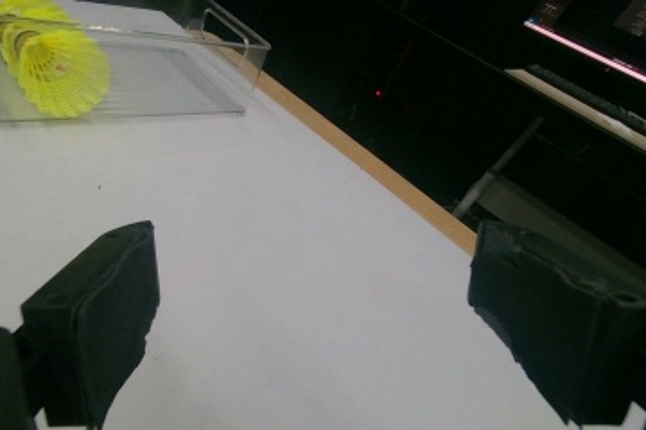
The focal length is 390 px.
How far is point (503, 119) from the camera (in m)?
1.438
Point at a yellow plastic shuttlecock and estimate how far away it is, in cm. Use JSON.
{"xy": [56, 60], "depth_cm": 27.0}
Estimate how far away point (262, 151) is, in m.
0.387
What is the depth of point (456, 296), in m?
0.329
